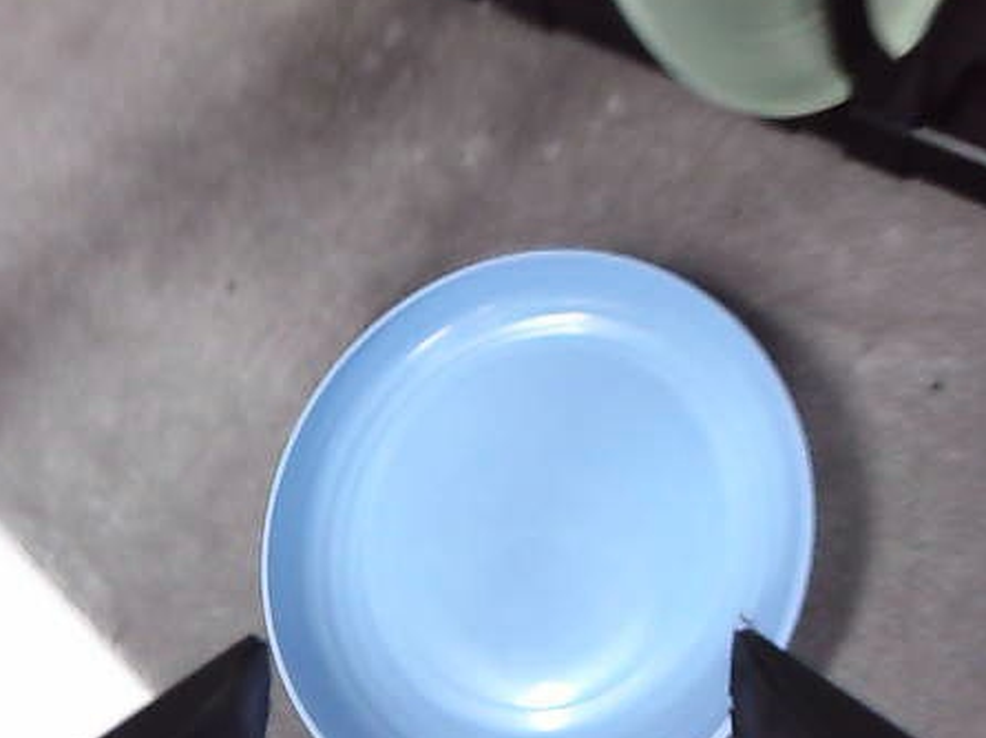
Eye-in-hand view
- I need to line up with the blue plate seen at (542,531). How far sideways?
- Right by 0.6 inches
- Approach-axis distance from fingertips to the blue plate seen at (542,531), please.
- About 8.3 inches
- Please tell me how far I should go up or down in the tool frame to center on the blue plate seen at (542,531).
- Down by 3.5 inches
